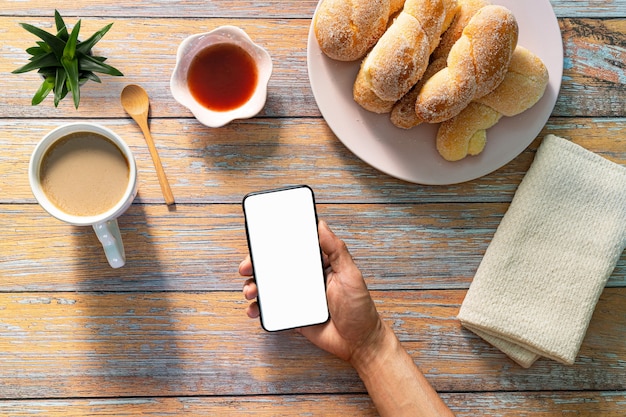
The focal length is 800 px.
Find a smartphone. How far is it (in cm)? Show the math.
Position in the image: (286, 257)
Edge pixels: (276, 189), (296, 327)
Size in the image = sqrt((296 - 276)^2 + (327 - 189)^2) = 139 px
Actual size ≈ 13.7 cm
Distance from the camera = focal length * actual size / size in the image = 800 * 13.7 / 139 = 78.8 cm
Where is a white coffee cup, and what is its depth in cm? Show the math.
Position in the image: (97, 220)
Edge pixels: (56, 128), (125, 262)
Size in the image = sqrt((125 - 56)^2 + (262 - 128)^2) = 151 px
Actual size ≈ 14.6 cm
Distance from the camera = focal length * actual size / size in the image = 800 * 14.6 / 151 = 77.4 cm
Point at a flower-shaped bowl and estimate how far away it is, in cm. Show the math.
Position in the image: (200, 46)
Edge pixels: (172, 74), (270, 75)
Size in the image = sqrt((270 - 172)^2 + (75 - 74)^2) = 98 px
Actual size ≈ 10.2 cm
Distance from the camera = focal length * actual size / size in the image = 800 * 10.2 / 98 = 83.3 cm
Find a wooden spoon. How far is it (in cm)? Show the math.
Position in the image: (141, 117)
Edge pixels: (130, 84), (171, 204)
Size in the image = sqrt((171 - 130)^2 + (204 - 84)^2) = 127 px
Actual size ≈ 13.4 cm
Distance from the camera = focal length * actual size / size in the image = 800 * 13.4 / 127 = 84.4 cm
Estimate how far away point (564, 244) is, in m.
0.846
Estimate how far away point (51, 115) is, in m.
0.846
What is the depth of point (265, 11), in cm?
85.5
